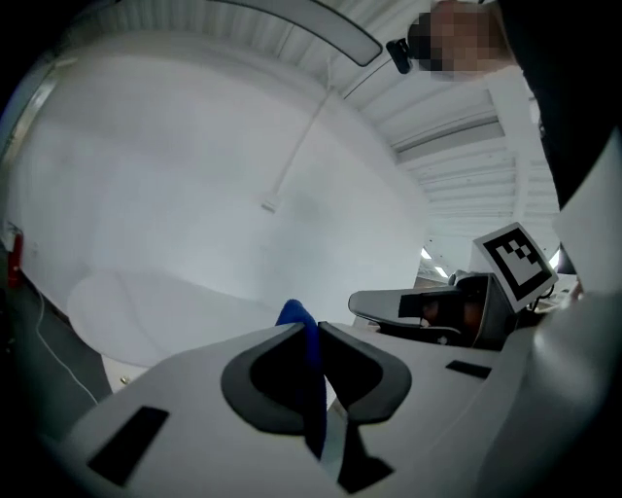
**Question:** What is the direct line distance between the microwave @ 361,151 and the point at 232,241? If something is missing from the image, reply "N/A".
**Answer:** N/A

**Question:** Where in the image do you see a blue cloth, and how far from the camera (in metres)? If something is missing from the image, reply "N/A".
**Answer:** 294,314, 0.107 meters

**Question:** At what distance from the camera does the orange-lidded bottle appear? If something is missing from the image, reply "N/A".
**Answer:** N/A

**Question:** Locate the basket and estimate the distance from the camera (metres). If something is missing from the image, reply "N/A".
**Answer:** N/A

